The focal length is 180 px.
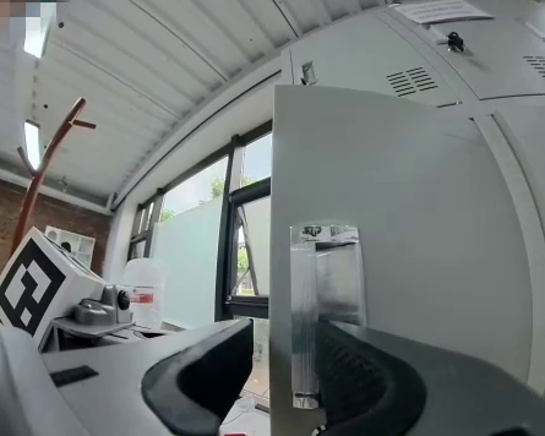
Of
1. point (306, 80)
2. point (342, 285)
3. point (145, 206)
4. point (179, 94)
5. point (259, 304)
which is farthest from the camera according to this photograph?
point (145, 206)

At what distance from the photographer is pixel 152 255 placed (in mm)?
2224

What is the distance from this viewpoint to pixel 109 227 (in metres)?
3.18

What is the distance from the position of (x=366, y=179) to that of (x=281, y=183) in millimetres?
60

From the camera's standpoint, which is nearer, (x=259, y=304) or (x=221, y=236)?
(x=259, y=304)

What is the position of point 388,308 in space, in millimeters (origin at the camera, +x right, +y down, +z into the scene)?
(72, 56, 95)

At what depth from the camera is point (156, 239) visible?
228.6 cm

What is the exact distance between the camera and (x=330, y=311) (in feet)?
0.32

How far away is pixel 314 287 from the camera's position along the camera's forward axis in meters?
0.10

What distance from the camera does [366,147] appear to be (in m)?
0.12

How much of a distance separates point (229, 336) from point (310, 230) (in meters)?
0.07

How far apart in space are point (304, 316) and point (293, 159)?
10.4 centimetres

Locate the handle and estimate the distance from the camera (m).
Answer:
(309, 310), 0.100 m

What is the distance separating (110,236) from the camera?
2.92 metres

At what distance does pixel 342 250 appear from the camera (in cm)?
10.8

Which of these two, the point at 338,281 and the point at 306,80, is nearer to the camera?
the point at 338,281

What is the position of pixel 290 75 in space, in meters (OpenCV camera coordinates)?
(0.041, -0.346, 0.388)

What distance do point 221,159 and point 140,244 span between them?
2.09 m
